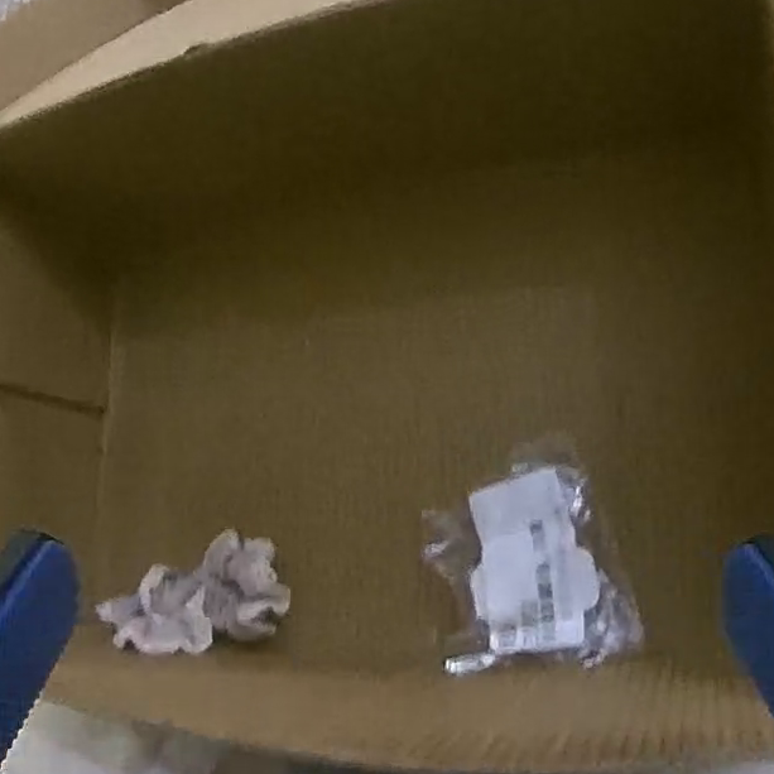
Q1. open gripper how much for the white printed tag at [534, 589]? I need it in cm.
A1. 3.7 centimeters

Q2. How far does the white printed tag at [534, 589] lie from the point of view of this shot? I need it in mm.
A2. 226 millimeters

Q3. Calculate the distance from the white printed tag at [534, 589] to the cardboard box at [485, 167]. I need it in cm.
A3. 14.9 centimeters

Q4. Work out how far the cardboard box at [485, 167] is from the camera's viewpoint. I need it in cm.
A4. 28.1 centimeters

